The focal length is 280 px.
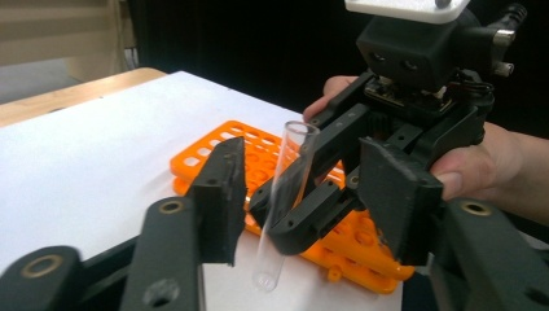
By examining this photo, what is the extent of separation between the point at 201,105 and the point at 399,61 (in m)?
0.403

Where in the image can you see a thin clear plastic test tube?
(285, 195)

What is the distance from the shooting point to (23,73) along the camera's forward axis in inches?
75.59

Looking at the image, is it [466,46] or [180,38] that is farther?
[180,38]

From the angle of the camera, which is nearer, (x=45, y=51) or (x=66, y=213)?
(x=66, y=213)

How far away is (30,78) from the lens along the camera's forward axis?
6.124ft

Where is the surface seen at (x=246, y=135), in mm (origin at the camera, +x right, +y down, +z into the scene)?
(-34, -25, 352)

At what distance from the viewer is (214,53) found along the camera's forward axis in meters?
1.332

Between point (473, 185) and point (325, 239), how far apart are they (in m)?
0.129

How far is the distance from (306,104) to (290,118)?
704 mm

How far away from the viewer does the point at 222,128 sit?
349 millimetres

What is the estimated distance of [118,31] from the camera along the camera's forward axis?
160.3cm

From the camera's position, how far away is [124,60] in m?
1.718

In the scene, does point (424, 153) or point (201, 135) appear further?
point (201, 135)

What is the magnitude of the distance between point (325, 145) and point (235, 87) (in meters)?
1.247

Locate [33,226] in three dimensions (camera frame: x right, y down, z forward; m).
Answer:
(-0.216, 0.063, 0.250)

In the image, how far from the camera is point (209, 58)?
1362 millimetres

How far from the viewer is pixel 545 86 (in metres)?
0.786
